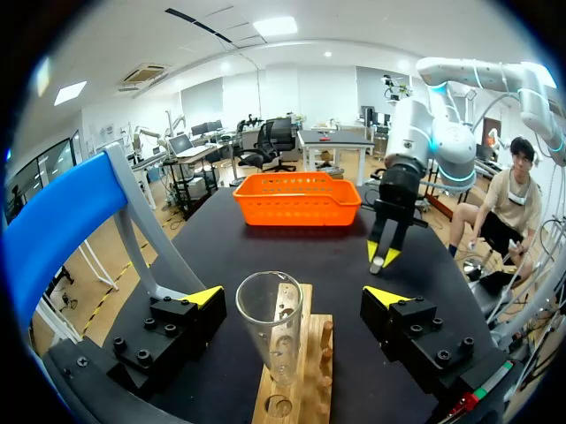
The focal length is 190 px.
- From this vantage point, how far off is the spot at 378,137 (meters)? Round it. Just the number.
= 3.8
- Estimate the camera's range to the spot at 202,77. Answer in meters. Round it. Just the number.
= 3.5
- Between the spot at 300,67 and the spot at 424,113, what's closest to the camera?
= spot at 424,113
- Kindly provide the distance between the spot at 332,129 and the spot at 202,77. Answer in meters. Round it. Just the number.
= 3.9
- which is deeper the spot at 332,129 or the spot at 214,129
= spot at 214,129
- How long would a straight line from the spot at 378,137 to the spot at 310,127 be (meters)? Round it. Just the number.
= 1.8
- For this image, determine the depth of the spot at 310,127. Answer in meters. Round it. Just the number.
= 4.6
